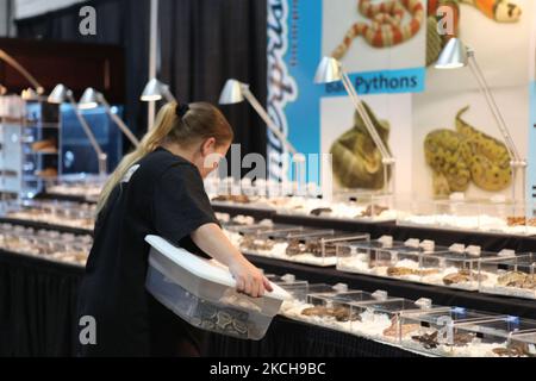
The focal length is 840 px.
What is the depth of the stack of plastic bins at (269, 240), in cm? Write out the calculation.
Opposite edges: (240, 230), (308, 230)
Actual size ≈ 34.8 cm
Size in the image = 308 - 240 = 68 px
Depth = focal length * actual size / size in the image = 840 * 34.8 / 68 = 429.9 cm
